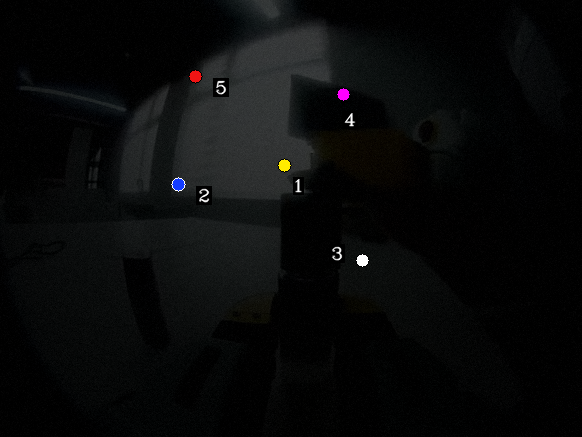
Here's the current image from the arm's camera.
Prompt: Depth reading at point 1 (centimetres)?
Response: 133.4 cm

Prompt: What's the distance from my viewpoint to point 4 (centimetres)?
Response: 93.6 cm

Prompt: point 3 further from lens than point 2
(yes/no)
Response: no

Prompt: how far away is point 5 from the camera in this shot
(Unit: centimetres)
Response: 176.1 cm

